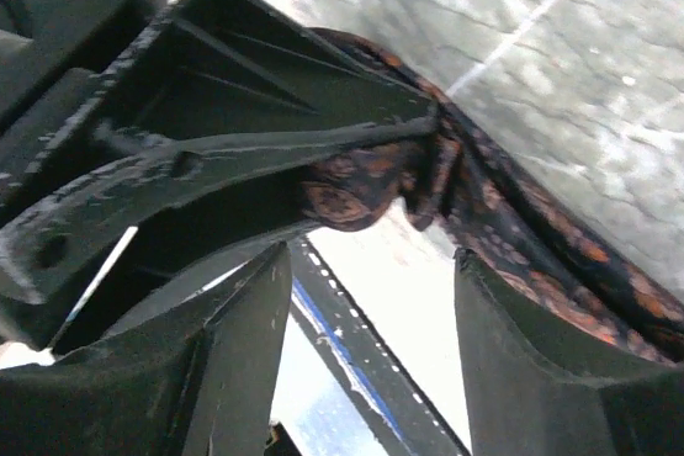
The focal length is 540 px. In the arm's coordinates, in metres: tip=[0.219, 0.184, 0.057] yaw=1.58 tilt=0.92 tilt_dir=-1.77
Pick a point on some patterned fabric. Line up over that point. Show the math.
Patterned fabric: pixel (466, 187)
Spot straight below the gripper: (480, 195)
Offset right in the image: about -0.006 m
Offset up in the image: about -0.001 m
Image right, in the arm's axes = (cos(yaw), sin(yaw)) = (cos(1.58), sin(1.58)) = (-0.009, 1.000)
Image up, in the arm's axes = (-sin(yaw), cos(yaw)) = (-1.000, -0.009)
Move = offset right * image right + offset up * image up = -0.006 * (-0.009, 1.000) + (-0.001) * (-1.000, -0.009) = (0.001, -0.006) m
Target = tip + move = (0.219, 0.184) + (0.001, -0.006) = (0.220, 0.178) m
Distance to move = sqrt(0.001^2 + (-0.006)^2) = 0.006 m
Lined up before moving (within 0.02 m)? 0.006 < 0.02, so yes
